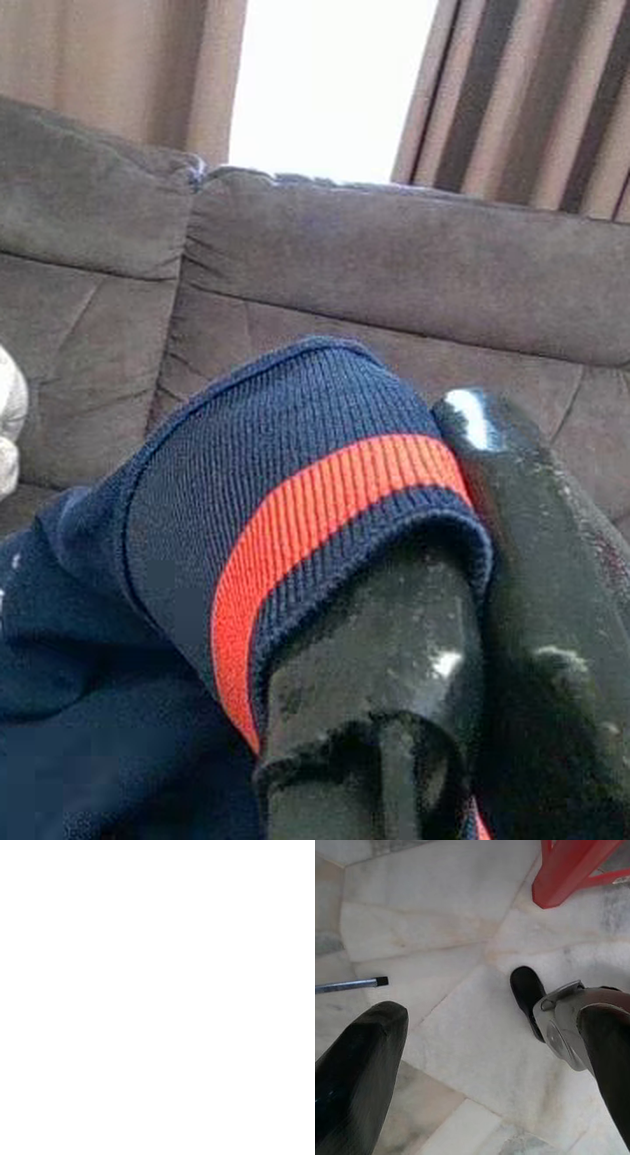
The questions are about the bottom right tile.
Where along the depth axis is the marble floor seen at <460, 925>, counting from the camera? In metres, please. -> roughly 0.639 m
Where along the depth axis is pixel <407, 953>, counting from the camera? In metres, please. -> roughly 0.655 m
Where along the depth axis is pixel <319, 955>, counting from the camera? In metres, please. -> roughly 0.674 m
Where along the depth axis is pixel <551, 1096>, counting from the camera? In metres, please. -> roughly 0.657 m
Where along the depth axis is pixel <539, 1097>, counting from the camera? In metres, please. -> roughly 0.659 m
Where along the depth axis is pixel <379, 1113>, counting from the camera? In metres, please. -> roughly 0.075 m
